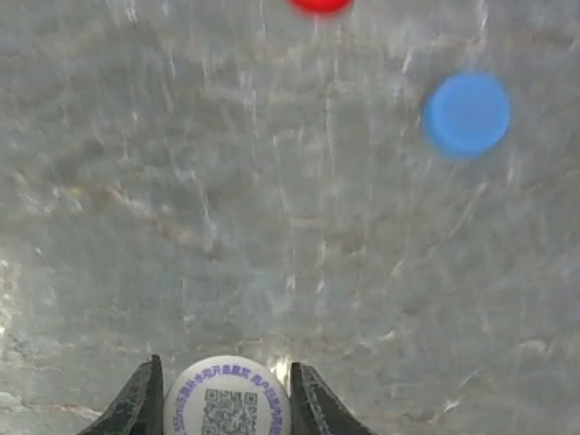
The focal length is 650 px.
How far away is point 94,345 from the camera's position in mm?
247

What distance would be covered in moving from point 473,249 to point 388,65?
0.084 m

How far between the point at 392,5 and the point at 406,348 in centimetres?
14.1

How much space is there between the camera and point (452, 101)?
0.269 metres

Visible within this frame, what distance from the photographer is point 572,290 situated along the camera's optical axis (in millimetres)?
275

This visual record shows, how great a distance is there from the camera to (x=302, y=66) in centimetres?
27.3

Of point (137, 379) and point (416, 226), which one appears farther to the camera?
point (416, 226)

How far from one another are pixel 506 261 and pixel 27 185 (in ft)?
0.648

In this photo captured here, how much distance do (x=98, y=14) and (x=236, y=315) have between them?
0.134 meters

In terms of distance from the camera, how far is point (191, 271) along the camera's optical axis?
0.839ft

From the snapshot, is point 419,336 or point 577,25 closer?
point 419,336

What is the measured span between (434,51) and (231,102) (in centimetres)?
8.7

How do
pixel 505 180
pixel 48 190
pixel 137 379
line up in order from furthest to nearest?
1. pixel 505 180
2. pixel 48 190
3. pixel 137 379

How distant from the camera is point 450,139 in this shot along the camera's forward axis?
0.267 m

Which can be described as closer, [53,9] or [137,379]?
[137,379]

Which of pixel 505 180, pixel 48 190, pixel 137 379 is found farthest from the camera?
pixel 505 180

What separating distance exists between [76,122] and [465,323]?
0.178 meters

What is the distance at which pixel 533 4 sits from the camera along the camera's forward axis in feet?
0.947

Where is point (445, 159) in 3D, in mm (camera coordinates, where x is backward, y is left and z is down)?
(-275, -63, -23)

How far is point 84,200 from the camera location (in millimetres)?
254

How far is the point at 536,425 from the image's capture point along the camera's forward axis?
0.265 m

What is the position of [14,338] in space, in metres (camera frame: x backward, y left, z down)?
(-0.243, 0.109, 0.047)

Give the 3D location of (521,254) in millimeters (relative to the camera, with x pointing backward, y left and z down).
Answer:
(-274, -95, 16)
